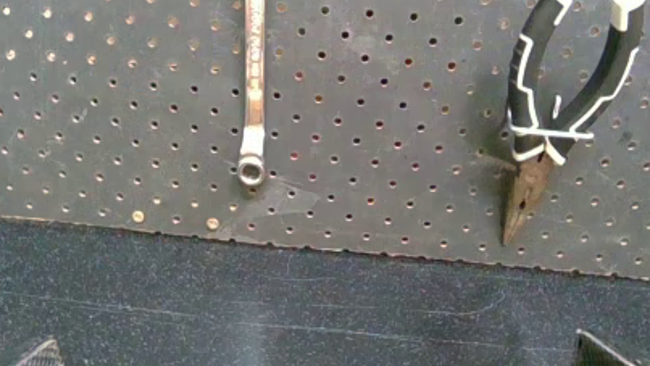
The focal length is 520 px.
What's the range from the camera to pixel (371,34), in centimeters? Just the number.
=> 30.8
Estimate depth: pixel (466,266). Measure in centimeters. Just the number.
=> 35.9
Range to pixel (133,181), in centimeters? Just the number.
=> 34.8
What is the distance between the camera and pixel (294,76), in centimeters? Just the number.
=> 31.9
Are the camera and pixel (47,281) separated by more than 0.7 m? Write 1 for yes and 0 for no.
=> 0
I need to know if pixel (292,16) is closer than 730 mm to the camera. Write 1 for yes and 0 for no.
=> 1
